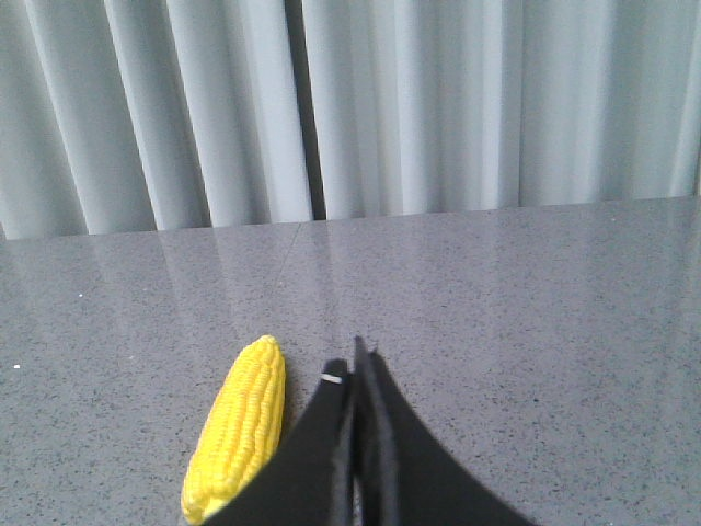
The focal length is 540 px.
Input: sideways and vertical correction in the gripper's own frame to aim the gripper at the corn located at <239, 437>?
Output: 2.7 inches left, then 5.8 inches down.
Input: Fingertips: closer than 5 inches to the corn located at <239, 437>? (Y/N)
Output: N.
